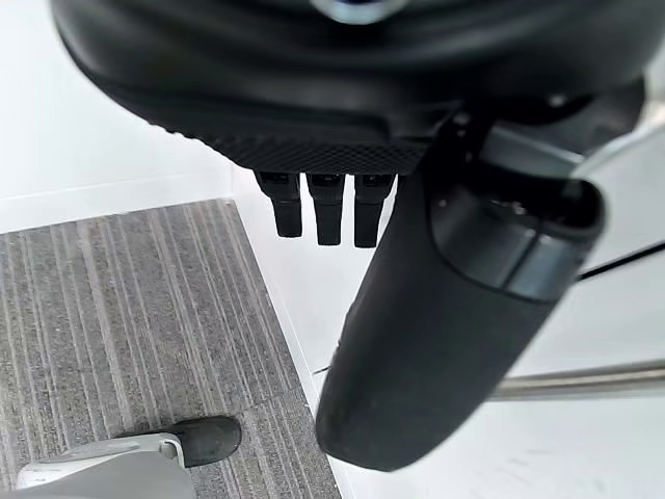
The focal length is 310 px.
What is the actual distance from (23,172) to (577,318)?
68.3 cm

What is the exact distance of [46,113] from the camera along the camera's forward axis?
389mm

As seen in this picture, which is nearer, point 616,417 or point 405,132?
point 405,132

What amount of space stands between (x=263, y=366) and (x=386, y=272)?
59.1 centimetres

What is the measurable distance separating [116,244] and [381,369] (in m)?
0.69

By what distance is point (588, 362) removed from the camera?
0.12 m

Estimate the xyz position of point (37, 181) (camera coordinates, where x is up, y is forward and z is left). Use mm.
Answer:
(129, 479, 487)

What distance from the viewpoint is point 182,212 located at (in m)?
0.65

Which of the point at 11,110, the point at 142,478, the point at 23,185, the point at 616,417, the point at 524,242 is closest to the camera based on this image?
the point at 524,242

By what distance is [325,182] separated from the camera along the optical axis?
0.364 ft

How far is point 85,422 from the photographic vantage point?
0.48 metres

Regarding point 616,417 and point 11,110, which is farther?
point 11,110

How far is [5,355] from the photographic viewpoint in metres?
0.47

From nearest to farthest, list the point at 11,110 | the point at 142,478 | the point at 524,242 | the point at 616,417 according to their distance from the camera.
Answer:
1. the point at 524,242
2. the point at 616,417
3. the point at 142,478
4. the point at 11,110

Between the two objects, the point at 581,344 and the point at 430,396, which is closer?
the point at 430,396

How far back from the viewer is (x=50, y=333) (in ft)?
1.65

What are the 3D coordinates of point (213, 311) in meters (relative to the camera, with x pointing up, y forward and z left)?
(-0.092, 0.598, 0.259)

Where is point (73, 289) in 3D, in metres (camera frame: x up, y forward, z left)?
(-0.045, 0.537, 0.479)

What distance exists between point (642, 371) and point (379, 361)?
10.5 cm

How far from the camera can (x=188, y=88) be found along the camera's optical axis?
4.6 cm

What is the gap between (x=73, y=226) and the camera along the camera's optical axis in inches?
22.54

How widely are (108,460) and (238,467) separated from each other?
0.993 ft

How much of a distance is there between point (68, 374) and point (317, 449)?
1.422 ft
